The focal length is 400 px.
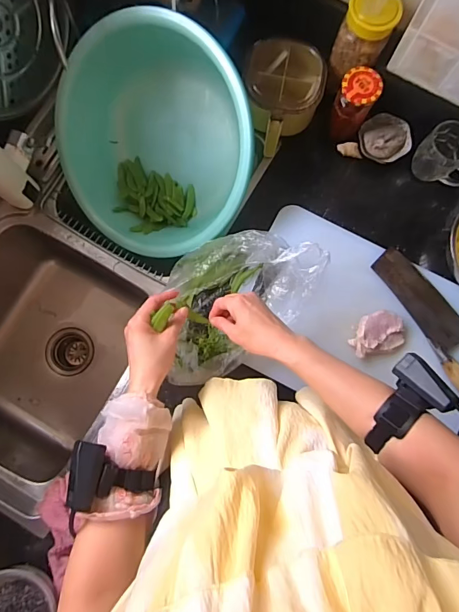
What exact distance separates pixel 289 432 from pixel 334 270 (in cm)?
36.2

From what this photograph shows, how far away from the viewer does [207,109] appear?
750 mm

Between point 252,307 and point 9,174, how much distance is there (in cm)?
47.2

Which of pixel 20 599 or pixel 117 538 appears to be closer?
pixel 117 538

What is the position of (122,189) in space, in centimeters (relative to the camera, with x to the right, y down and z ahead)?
(-21.9, -23.8, 81.6)

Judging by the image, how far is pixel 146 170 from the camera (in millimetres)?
822

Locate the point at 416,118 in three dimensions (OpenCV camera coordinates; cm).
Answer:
(38.5, -38.6, 82.6)

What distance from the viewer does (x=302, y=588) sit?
0.838ft

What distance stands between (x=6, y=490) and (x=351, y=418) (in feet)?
1.914

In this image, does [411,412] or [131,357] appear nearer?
[411,412]

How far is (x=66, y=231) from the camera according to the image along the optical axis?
761 mm

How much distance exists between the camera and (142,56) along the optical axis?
71.7 cm

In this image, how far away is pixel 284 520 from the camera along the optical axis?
331 millimetres

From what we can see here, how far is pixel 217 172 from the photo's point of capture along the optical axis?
79.8 centimetres

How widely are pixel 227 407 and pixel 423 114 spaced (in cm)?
71.8

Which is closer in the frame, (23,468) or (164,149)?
(164,149)

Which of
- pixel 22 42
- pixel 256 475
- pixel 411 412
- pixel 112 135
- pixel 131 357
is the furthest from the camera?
pixel 112 135

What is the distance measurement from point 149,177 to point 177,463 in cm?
57.1

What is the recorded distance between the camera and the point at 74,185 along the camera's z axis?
76.9cm

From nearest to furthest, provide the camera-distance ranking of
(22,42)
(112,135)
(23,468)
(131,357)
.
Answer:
1. (131,357)
2. (22,42)
3. (112,135)
4. (23,468)

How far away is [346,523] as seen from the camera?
27.8 cm

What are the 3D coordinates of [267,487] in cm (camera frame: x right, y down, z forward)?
(3.5, 16.9, 37.2)

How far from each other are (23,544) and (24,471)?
1.056ft
